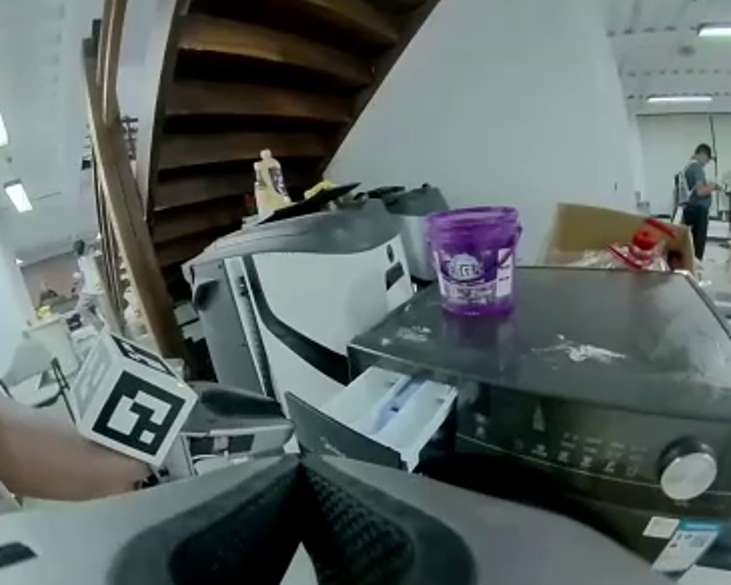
I need to know which of the spot at pixel (419, 163) and the spot at pixel (555, 225) is farther from the camera.
=> spot at pixel (419, 163)
Am I right that the spot at pixel (329, 131) is closer to the camera than the spot at pixel (295, 289), or not?
=> nope
The spot at pixel (439, 327) closer than 0.4 meters to the lens?
=> nope
Which one's nearer, the spot at pixel (33, 249) or the spot at pixel (153, 167)?
=> spot at pixel (153, 167)
